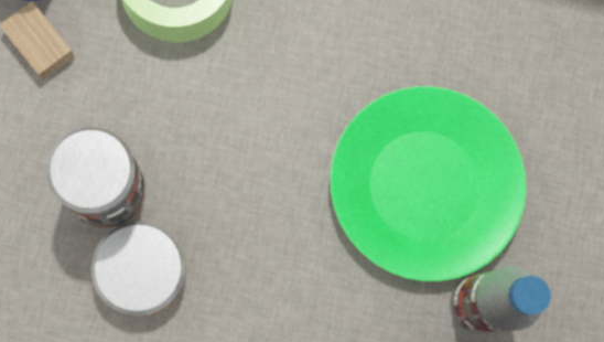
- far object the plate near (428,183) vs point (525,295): The plate near (428,183).
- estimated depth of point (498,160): 92 centimetres.
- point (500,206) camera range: 92 centimetres.
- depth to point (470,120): 93 centimetres.
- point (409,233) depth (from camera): 92 centimetres.
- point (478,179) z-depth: 93 centimetres.
